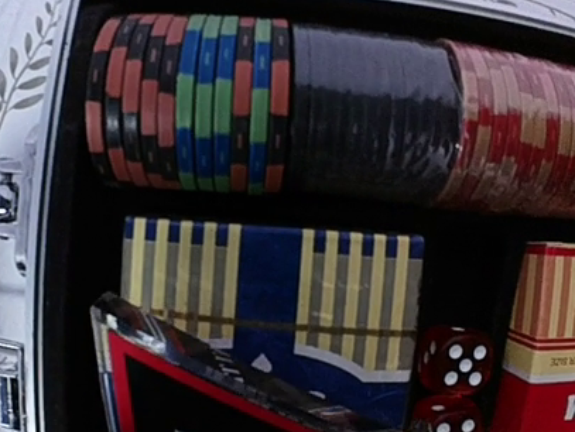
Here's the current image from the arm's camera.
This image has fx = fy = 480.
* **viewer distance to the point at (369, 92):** 9 cm.
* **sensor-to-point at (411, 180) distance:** 10 cm.
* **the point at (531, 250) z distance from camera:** 11 cm.
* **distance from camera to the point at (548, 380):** 10 cm.
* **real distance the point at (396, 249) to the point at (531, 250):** 4 cm.
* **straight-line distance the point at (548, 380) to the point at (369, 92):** 8 cm.
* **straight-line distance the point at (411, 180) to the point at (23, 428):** 10 cm.
